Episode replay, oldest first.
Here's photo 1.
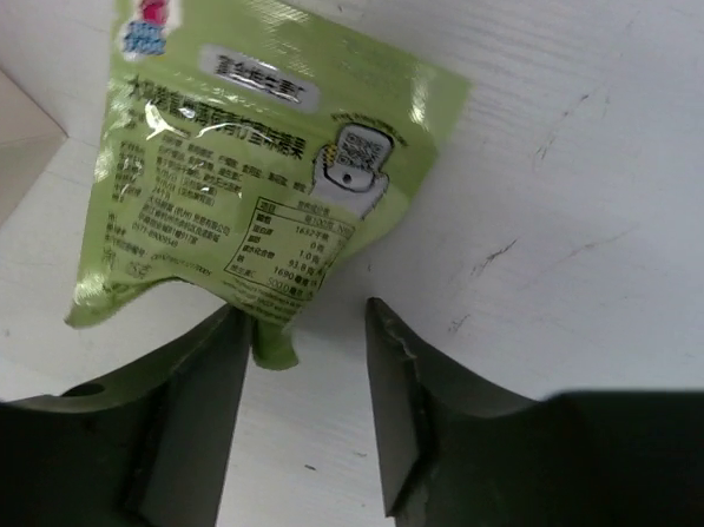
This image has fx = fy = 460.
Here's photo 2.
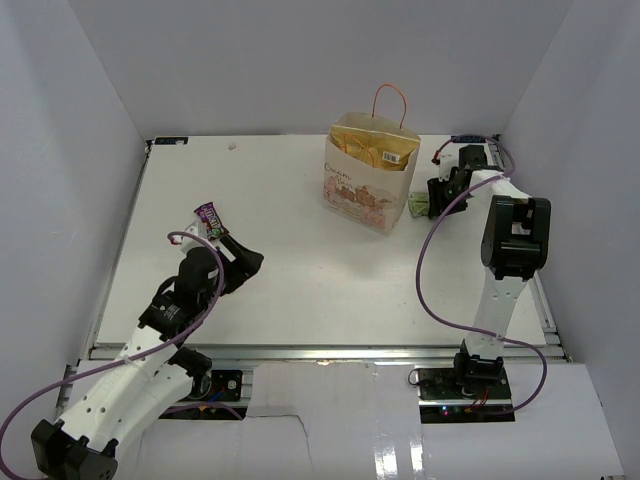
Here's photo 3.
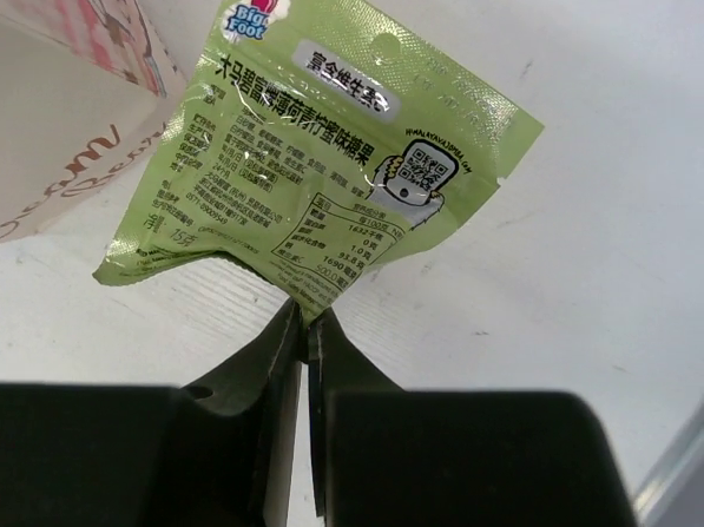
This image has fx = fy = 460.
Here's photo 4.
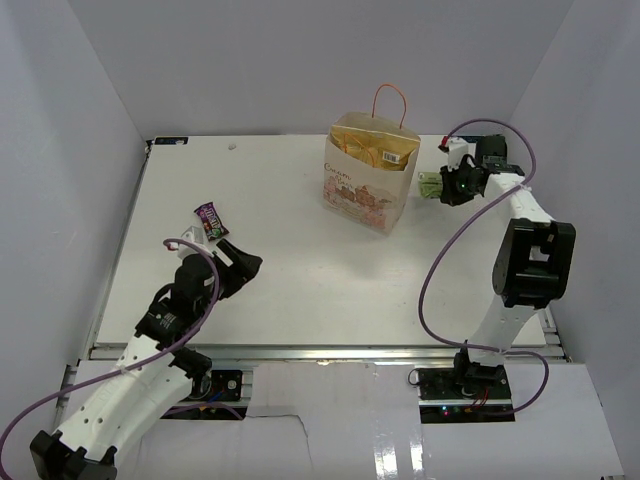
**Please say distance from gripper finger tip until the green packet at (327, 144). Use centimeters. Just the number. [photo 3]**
5.9

